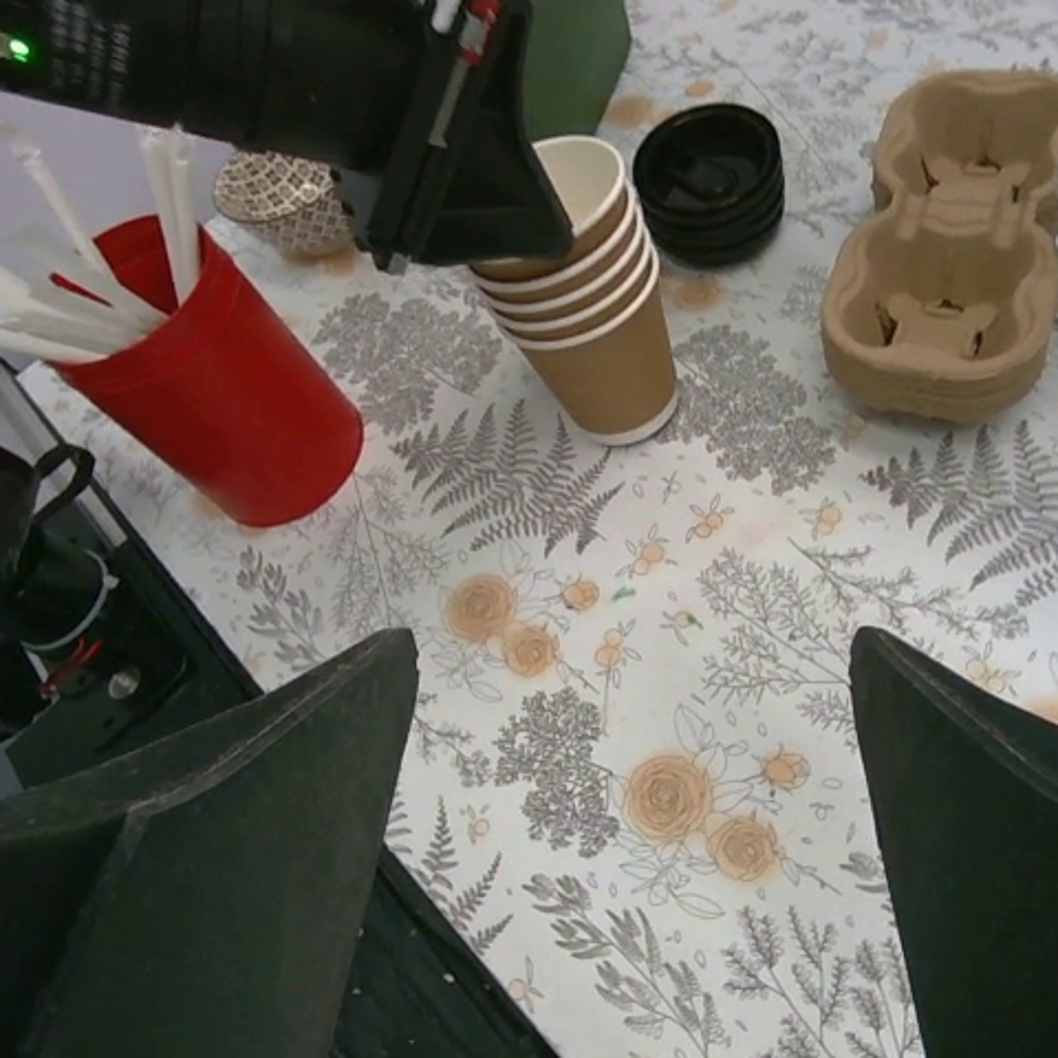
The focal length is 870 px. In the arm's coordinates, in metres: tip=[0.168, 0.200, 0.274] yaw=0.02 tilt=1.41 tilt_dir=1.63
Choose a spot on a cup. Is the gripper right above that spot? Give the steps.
Cup: at (219, 391)
Spot straight below the gripper: (780, 886)
Offset right in the picture ≈ -0.257 m
Offset up in the picture ≈ 0.228 m
Picture right, in the arm's axes = (cos(yaw), sin(yaw)) = (cos(0.02), sin(0.02)) = (1.000, 0.020)
Picture up, in the arm's axes = (-sin(yaw), cos(yaw)) = (-0.020, 1.000)
Move = offset right × picture right + offset up × picture up = -0.257 × (1.000, 0.020) + 0.228 × (-0.020, 1.000) = (-0.262, 0.223) m
New position = tip + move = (0.168, 0.200) + (-0.262, 0.223) = (-0.094, 0.423) m
Length of the move = √((-0.262)² + 0.223²) = 0.344 m
Lined up (within 0.02 m)? 0.344 ≥ 0.02, so no
